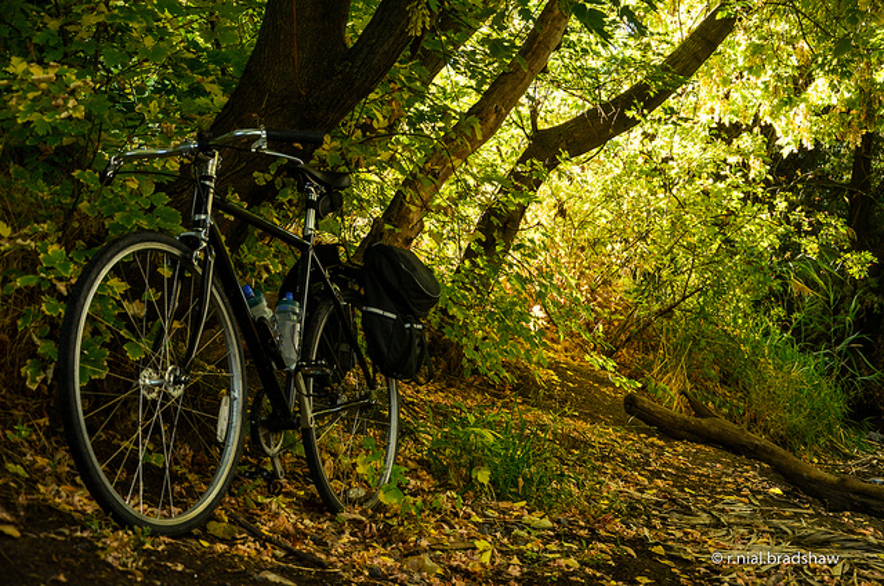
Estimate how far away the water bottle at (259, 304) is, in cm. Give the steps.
Opposite edges: (243, 286), (271, 319)
Physical size ~ 16.1 cm
Size in pixels = sqrt((271 - 243)**2 + (319 - 286)**2) = 43 px
Focal length ~ 850 px
Depth = focal length * physical size / size in pixels = 850 * 16.1 / 43 = 318.3 cm
